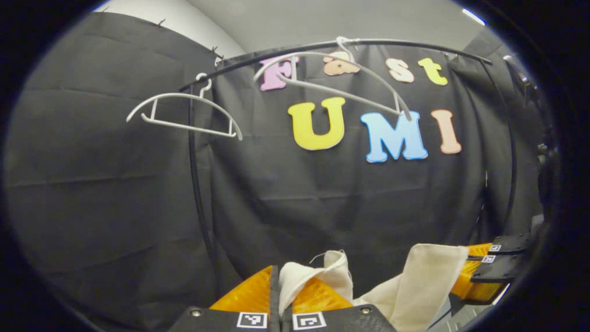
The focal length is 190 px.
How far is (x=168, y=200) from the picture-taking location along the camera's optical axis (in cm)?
75.4

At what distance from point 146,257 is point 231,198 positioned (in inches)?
24.16

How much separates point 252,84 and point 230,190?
78.7cm

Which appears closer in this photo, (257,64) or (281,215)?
(281,215)

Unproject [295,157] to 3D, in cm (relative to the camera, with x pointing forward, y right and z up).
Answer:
(97.7, 0.3, 5.2)

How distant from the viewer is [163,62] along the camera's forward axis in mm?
742

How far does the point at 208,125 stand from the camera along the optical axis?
109.3cm

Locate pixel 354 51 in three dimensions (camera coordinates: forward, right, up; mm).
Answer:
(958, 405, 843)

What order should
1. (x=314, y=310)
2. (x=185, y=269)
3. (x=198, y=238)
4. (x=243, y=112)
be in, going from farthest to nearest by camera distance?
(x=243, y=112) > (x=198, y=238) > (x=185, y=269) > (x=314, y=310)

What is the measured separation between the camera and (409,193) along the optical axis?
0.829m

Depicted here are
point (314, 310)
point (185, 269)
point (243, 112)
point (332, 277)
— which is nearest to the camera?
point (314, 310)

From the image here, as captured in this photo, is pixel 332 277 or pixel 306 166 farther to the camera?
pixel 306 166

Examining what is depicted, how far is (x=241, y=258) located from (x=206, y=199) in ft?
1.484

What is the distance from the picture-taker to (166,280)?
0.591 metres

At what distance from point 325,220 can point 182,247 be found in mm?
774

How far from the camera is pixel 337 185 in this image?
0.919 meters

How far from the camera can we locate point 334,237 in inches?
35.08

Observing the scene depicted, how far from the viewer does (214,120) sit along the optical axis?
109.5 centimetres

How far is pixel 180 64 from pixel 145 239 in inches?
46.42

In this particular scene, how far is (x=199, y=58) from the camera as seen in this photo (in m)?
1.044

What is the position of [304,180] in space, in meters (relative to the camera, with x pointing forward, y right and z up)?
(0.955, 0.048, -0.081)

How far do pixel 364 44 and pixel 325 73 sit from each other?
0.772m

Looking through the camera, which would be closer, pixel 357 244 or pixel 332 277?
pixel 332 277
